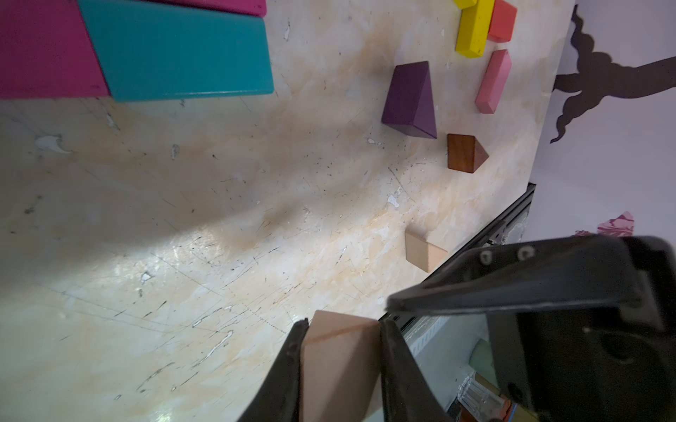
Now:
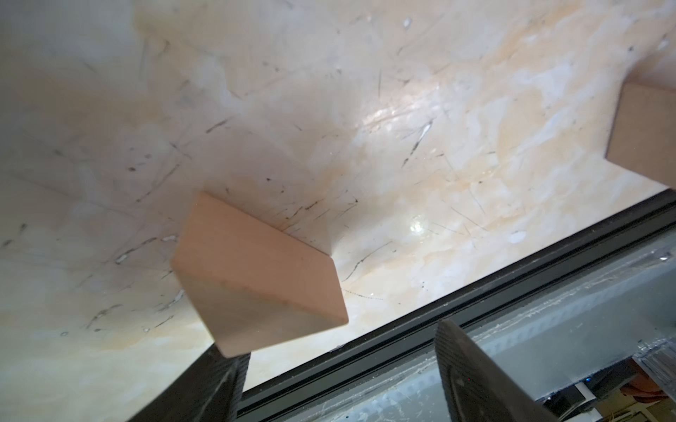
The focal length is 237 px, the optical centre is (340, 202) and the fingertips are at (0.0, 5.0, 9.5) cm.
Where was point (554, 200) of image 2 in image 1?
[392, 280]
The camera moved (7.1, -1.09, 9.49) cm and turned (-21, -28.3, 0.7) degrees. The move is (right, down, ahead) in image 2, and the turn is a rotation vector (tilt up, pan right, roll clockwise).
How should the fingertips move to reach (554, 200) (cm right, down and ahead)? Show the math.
Match in image 1: (392, 280)
Lens distortion: small, but non-square pixels can throw off triangulation
Estimated depth ≈ 12.7 cm
Right of the camera = (x − centre x) × depth ÷ focal length = (554 − 340) × 12.7 ÷ 237 = 11.5 cm
Down from the camera = (y − centre y) × depth ÷ focal length = (200 − 202) × 12.7 ÷ 237 = -0.1 cm
From the fingertips = (right, down, depth) − fingertips = (11.5, -0.1, 12.7) − (0.0, 5.0, 9.5) = (11.5, -5.1, 3.2) cm
If I closed now, would that point be between the fingertips? no
